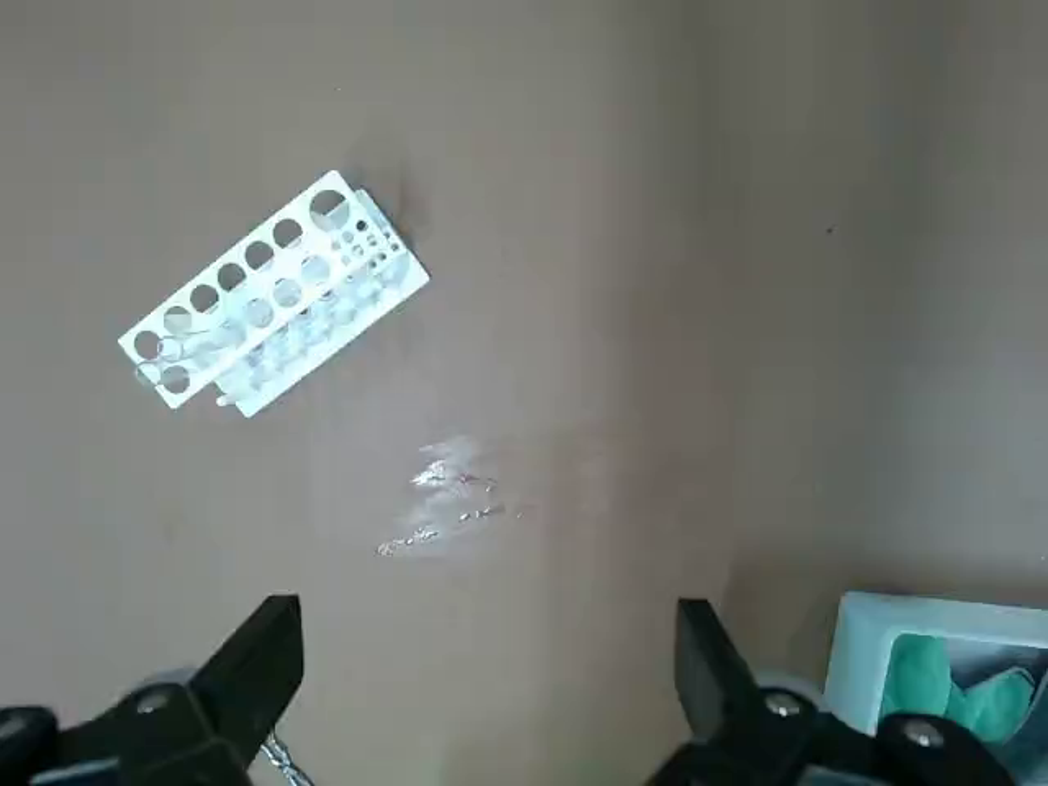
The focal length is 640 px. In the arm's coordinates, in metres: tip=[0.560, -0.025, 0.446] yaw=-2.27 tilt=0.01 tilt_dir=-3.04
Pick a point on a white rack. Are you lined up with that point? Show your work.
White rack: at (271, 295)
Where the gripper would land: (521, 391)
Offset right in the picture ≈ -0.189 m
Offset up in the picture ≈ 0.087 m
Picture right, in the arm's axes = (cos(yaw), sin(yaw)) = (cos(-2.27), sin(-2.27)) = (-0.644, -0.765)
Picture up, in the arm's axes = (-sin(yaw), cos(yaw)) = (0.765, -0.644)
Move = offset right × picture right + offset up × picture up = -0.189 × (-0.644, -0.765) + 0.087 × (0.765, -0.644) = (0.188, 0.089) m
Target = tip + move = (0.560, -0.025) + (0.188, 0.089) = (0.748, 0.064) m
Length of the move = √(0.188² + 0.089²) = 0.208 m
Lined up (within 0.02 m)? 0.208 ≥ 0.02, so no
